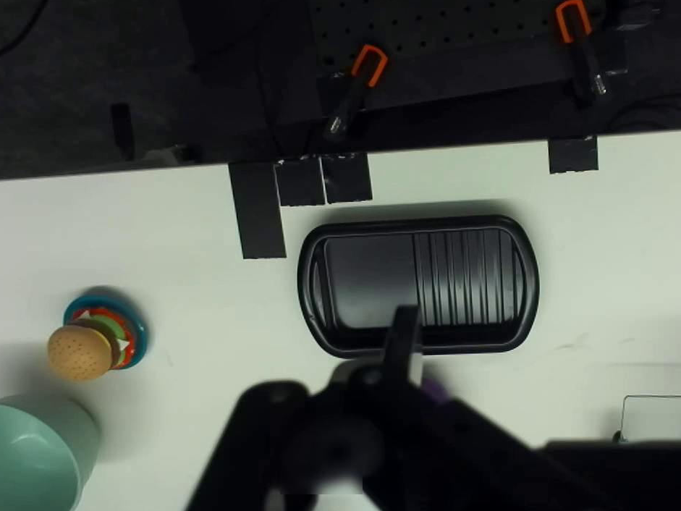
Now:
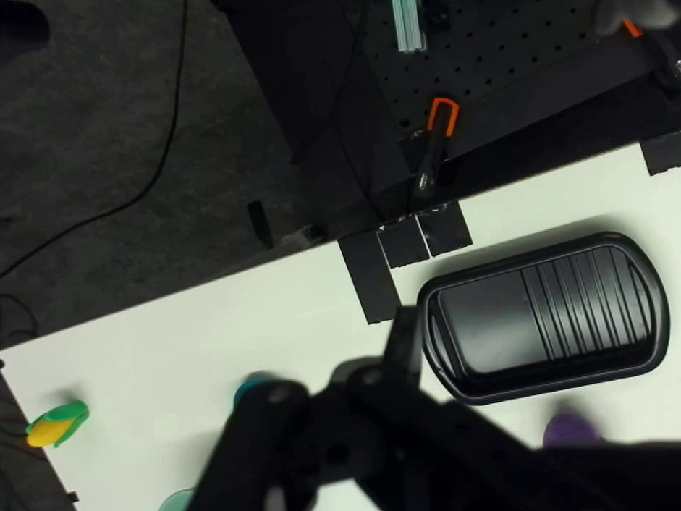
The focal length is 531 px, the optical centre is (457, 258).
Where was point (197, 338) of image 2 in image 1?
[33, 237]
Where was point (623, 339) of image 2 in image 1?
[492, 318]
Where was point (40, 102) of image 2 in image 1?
out of view
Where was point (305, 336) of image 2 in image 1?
[168, 258]
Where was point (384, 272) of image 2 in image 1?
[273, 208]
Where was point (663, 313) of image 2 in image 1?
[533, 300]
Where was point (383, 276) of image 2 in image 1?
[272, 212]
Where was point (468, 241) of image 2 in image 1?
[368, 195]
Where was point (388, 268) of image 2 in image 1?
[278, 205]
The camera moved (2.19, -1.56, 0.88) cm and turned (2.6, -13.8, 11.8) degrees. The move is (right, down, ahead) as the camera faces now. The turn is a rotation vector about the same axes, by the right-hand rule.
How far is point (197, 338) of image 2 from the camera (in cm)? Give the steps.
In image 1: (33, 237)
Lens distortion: small
Without the rotation = (33, 237) rotated by (-2.6, 13.8, -11.8) degrees = (216, 326)
Parallax in x = 216 - 197 = 19 px
Pixels from centre = 216 - 457 = -241 px
Depth = (focal length * move right - pixels from centre * move ahead) / parallax = (531 * 2.19 - (-241) * 0.88) / 19 = (1162.89 - (-212.08)) / 19 = 1374.97 / 19 = 72.4 cm
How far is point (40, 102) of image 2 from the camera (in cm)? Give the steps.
In image 1: out of view, so can't triangulate
Estimated depth: about 167.4 cm
